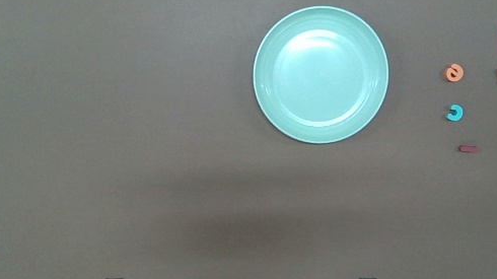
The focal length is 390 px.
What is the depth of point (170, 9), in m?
0.577
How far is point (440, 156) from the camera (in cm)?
61.6
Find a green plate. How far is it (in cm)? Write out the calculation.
Pixel: (322, 65)
Edges: (321, 6), (321, 142)
Span in the image = 142 - 6 = 136 px
True span ≈ 19.6 cm
Depth = focal length * true span / span in the image = 390 * 19.6 / 136 = 56.2 cm
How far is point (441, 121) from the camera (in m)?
0.608
